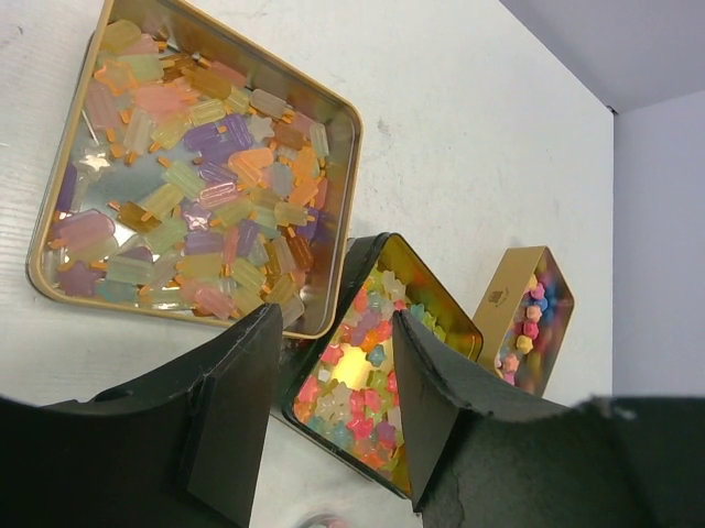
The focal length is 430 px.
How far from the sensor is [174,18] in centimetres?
26.6

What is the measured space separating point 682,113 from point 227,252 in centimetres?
91.6

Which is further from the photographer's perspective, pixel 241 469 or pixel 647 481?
pixel 241 469

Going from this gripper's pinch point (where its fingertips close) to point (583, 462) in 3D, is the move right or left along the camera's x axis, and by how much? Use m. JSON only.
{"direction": "right", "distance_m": 0.024}

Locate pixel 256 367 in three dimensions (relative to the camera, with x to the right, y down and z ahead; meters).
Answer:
(-0.025, 0.027, 0.116)

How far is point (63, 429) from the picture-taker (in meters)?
0.043

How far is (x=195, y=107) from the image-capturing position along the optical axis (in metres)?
0.299

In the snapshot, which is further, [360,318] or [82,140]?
[360,318]

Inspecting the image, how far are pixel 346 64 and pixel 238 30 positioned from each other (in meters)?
0.109

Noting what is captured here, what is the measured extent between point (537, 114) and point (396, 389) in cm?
47.7

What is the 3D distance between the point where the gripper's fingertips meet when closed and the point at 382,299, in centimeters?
25.9

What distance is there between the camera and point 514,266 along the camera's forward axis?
1.768ft

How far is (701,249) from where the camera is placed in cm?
75.7

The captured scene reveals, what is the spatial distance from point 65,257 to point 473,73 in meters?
0.494

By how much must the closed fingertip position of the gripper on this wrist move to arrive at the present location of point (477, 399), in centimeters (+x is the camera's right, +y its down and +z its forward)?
(2.7, 0.5, -7.6)

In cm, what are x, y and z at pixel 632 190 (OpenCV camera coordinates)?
(56.2, -15.5, 85.2)

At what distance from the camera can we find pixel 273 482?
335 millimetres

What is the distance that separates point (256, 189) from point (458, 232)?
266 mm

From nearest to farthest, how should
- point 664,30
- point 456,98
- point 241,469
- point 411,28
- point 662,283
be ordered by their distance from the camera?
1. point 241,469
2. point 411,28
3. point 456,98
4. point 664,30
5. point 662,283

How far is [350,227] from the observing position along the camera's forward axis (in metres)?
0.398

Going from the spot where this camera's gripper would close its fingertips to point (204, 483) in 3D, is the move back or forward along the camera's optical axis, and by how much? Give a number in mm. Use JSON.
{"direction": "back", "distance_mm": 71}

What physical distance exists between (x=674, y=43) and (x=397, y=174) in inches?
22.61

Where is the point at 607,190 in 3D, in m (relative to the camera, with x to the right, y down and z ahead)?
(0.486, -0.148, 0.811)

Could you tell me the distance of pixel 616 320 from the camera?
2.773 feet

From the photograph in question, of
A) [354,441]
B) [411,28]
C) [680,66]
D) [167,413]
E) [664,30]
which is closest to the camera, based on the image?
[167,413]

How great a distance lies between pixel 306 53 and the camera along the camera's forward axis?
374mm
